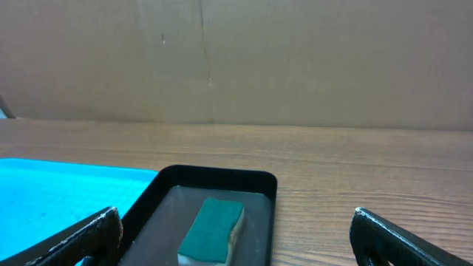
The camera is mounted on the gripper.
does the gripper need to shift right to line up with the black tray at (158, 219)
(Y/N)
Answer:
N
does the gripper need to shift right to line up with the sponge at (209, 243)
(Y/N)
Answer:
N
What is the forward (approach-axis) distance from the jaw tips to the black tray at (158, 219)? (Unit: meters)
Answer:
~0.189 m
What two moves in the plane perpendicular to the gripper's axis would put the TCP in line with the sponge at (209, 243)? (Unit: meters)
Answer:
left 0.028 m; down 0.153 m
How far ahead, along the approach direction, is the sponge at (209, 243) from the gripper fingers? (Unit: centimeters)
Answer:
~11.9 cm
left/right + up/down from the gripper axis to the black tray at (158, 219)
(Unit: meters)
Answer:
left 0.111 m; down 0.186 m
